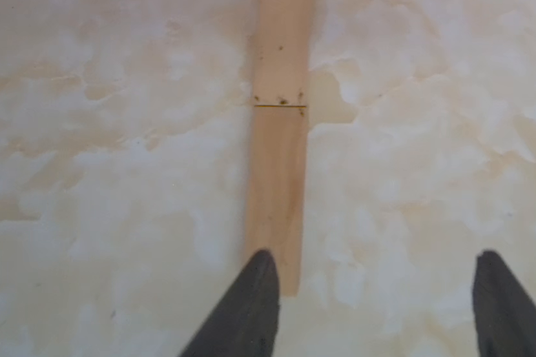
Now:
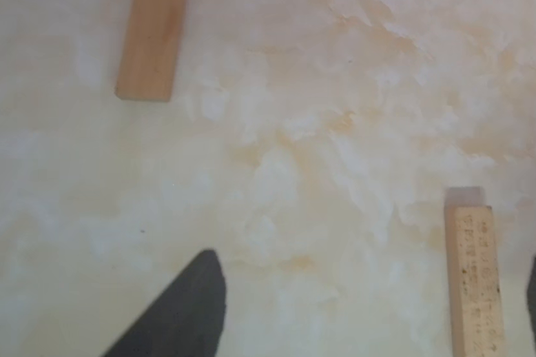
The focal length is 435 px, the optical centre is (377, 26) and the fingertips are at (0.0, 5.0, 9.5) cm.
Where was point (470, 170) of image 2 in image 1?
out of view
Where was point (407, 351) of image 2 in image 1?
out of view
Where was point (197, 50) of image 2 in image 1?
[324, 215]
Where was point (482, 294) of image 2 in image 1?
out of view
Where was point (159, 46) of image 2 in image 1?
[283, 228]
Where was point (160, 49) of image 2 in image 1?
[284, 232]
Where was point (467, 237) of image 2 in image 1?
out of view
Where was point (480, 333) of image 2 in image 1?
out of view
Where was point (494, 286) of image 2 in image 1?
out of view
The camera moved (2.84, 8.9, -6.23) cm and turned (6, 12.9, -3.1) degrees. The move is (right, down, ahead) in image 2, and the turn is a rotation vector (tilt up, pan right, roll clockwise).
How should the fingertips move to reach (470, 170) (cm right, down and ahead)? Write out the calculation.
Same point in image 1: out of view, so can't triangulate
Estimated depth ≈ 27.1 cm
Right of the camera ≈ 5.8 cm
Down from the camera ≈ 8.4 cm
Offset = (right, down, depth) − fingertips = (5.8, 8.4, 27.1) − (0.0, 5.0, 9.5) = (5.8, 3.4, 17.6) cm
Would closing now pinch that exact spot? no
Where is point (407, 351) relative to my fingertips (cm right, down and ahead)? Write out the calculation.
Same point in image 1: out of view, so can't triangulate
Estimated depth ≈ 23.2 cm
Right of the camera ≈ 1.6 cm
Down from the camera ≈ 16.3 cm
Offset = (right, down, depth) − fingertips = (1.6, 16.3, 23.2) − (0.0, 5.0, 9.5) = (1.6, 11.3, 13.7) cm
Would closing now pinch that exact spot? no
